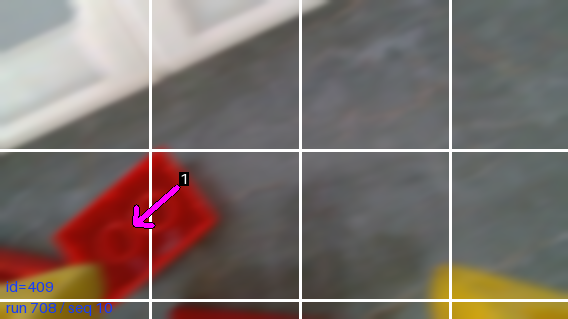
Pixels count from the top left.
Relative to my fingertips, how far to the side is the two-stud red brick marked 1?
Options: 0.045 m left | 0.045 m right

0.045 m left

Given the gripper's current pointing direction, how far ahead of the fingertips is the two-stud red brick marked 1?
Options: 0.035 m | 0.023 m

0.035 m

